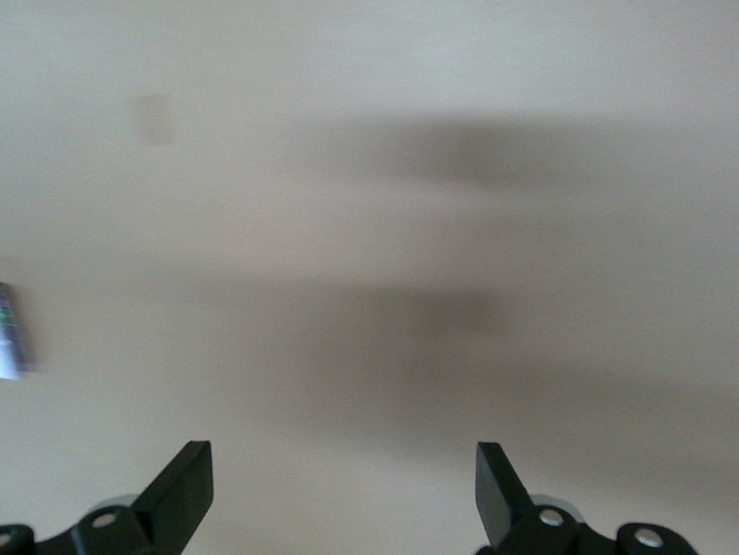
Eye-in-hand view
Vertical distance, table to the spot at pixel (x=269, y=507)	0 millimeters.
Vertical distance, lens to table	267 millimeters.
